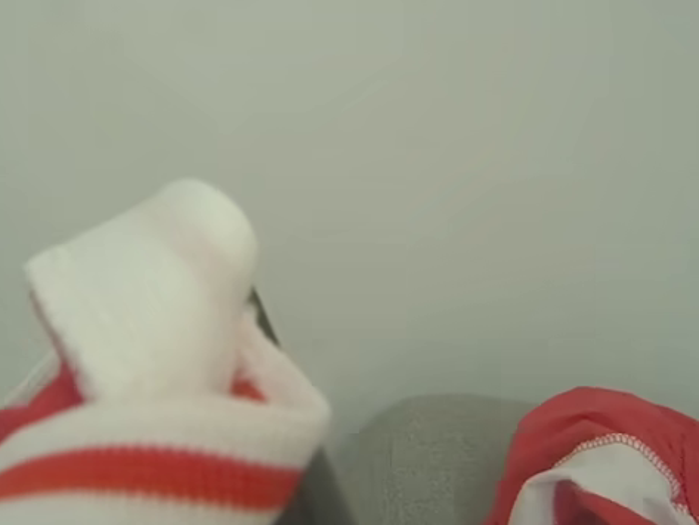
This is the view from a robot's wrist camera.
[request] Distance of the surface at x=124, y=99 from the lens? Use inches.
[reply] Depth: 22.1 inches.
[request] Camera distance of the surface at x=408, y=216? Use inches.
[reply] Approximately 23.8 inches.
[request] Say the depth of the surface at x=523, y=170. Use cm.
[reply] Roughly 58.7 centimetres from the viewpoint.
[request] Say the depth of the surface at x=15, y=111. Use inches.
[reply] I'd estimate 22.2 inches.
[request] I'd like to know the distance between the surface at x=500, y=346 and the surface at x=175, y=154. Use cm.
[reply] Close to 32.8 centimetres.
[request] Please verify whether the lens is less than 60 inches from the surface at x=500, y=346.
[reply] Yes
